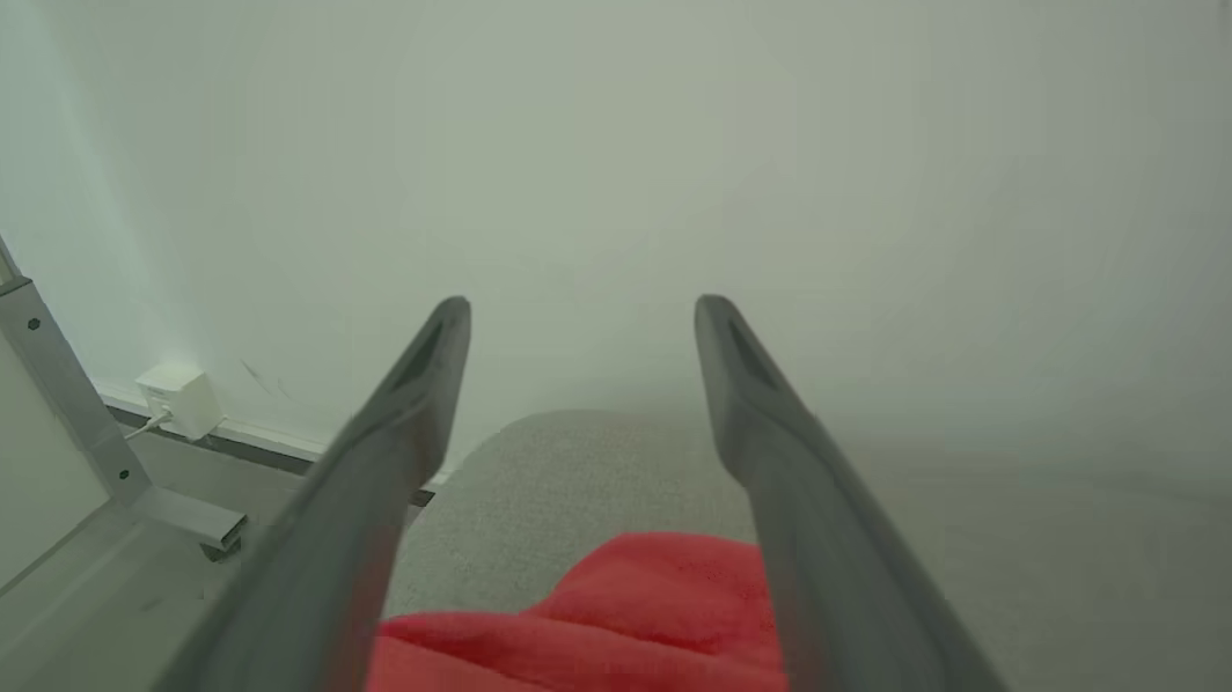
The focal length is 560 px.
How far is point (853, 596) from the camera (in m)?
0.060
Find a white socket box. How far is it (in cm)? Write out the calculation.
Location: (176, 398)
Edges: (164, 363), (197, 438)
Apparent span = √((197 − 164)² + (438 − 363)²) = 82 px
True span ≈ 11.5 cm
Distance from the camera = focal length × true span ÷ apparent span = 560 × 11.5 ÷ 82 = 78.5 cm
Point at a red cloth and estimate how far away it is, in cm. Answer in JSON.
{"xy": [621, 611], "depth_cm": 21.1}
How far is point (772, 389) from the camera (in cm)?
8.4
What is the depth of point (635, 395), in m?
0.521
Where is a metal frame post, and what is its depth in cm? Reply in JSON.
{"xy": [65, 390], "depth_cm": 62.7}
